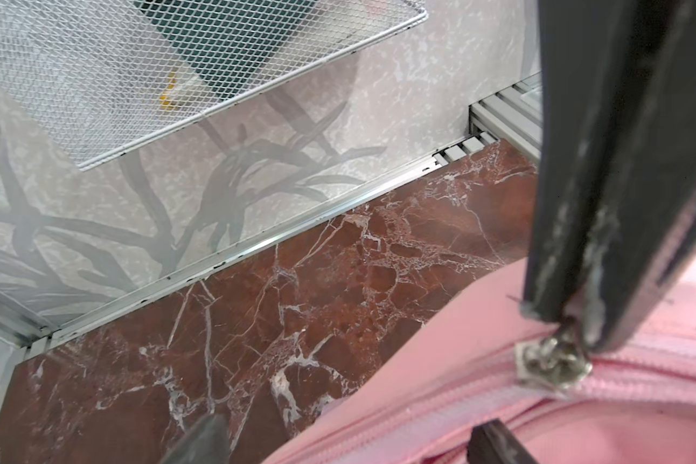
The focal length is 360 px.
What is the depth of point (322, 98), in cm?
47.8
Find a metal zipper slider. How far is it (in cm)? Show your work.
Location: (552, 361)
Edge pixels: (517, 378), (584, 347)
Size in pixels = √((584 - 517)² + (378 - 347)²) = 74 px
True size ≈ 1.3 cm
Distance = focal length × true size / size in pixels = 360 × 1.3 / 74 = 6.3 cm
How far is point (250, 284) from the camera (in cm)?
45.0
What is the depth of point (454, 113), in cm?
56.6
